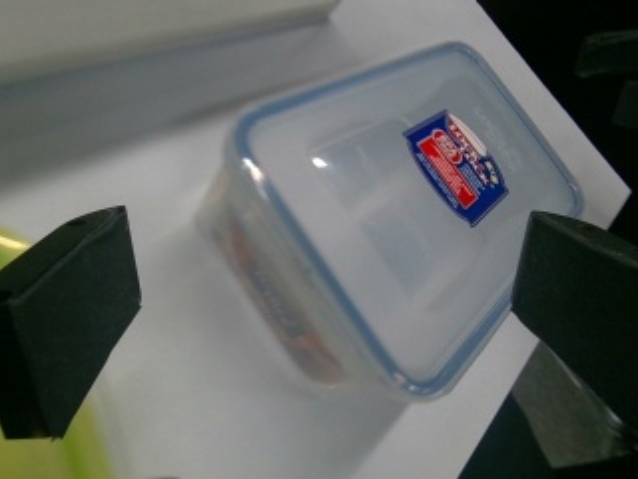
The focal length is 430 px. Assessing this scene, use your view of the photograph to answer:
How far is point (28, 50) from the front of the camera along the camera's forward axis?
0.179 metres

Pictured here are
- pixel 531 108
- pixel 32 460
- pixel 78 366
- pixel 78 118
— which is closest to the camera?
pixel 78 366

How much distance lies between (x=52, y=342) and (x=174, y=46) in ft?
0.697

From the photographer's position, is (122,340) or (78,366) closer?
(78,366)

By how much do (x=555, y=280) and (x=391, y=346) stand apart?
0.071 metres

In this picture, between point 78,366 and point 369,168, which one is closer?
point 78,366

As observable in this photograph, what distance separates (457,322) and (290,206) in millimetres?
77

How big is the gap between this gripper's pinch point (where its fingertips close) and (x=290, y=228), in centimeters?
4.0

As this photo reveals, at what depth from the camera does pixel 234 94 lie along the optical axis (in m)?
0.246

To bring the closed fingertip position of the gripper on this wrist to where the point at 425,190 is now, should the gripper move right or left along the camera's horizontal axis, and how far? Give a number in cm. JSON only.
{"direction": "right", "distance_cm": 4.0}

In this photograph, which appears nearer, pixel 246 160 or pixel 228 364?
pixel 246 160

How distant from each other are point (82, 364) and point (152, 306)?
0.109 m

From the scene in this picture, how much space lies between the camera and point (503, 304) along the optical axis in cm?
18.3

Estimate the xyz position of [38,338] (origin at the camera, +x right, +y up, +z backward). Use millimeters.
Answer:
(-42, -15, -63)

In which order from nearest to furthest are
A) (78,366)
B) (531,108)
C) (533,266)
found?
(78,366), (533,266), (531,108)

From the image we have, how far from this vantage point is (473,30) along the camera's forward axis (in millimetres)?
429

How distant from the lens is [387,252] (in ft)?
0.531

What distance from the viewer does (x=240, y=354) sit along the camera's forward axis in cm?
18.9

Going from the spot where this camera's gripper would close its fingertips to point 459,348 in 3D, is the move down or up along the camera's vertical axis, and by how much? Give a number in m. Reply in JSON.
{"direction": "down", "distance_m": 0.038}

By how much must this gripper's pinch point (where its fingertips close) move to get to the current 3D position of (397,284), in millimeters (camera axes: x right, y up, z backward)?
(24, -14, -47)

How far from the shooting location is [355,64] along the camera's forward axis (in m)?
0.314

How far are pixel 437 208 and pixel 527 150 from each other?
0.095 metres

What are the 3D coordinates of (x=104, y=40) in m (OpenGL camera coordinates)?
(-0.103, 0.095, -0.201)

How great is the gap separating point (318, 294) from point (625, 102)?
0.203 meters

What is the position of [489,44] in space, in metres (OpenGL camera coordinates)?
(0.168, 0.192, -0.434)

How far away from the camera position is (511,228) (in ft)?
0.672

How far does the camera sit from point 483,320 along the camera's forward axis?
0.173 metres
